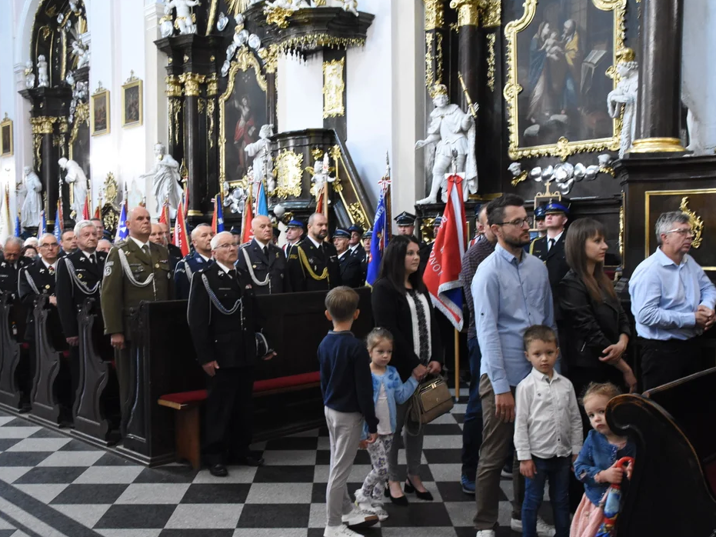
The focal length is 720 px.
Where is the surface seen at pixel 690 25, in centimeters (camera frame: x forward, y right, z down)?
(626, 284, -208)

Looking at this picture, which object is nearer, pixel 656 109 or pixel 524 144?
pixel 656 109

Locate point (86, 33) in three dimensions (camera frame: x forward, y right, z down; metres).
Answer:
(16.70, -6.35, -5.49)

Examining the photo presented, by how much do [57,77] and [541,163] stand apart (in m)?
14.2

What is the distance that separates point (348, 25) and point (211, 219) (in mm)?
5316

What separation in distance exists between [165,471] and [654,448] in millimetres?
3350

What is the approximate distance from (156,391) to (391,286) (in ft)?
6.57

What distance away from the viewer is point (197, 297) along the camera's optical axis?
4.77 meters

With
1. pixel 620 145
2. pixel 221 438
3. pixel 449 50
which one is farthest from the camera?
pixel 449 50

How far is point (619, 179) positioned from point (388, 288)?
4929 millimetres

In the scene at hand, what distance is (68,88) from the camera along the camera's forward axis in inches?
713

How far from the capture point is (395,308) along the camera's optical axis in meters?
4.01

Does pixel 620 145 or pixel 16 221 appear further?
pixel 16 221

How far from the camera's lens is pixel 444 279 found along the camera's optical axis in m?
5.60

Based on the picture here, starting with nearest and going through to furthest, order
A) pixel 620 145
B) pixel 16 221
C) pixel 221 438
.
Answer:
pixel 221 438 < pixel 620 145 < pixel 16 221

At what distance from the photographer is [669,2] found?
239 inches

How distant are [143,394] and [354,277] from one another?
361 centimetres

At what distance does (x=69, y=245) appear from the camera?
23.2ft

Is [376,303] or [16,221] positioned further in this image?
[16,221]

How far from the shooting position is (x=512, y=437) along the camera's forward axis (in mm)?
3671

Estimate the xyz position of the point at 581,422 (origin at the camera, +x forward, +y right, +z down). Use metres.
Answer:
(3.20, 0.98, 0.68)

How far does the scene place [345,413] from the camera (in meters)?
3.53

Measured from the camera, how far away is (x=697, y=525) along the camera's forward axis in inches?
96.3
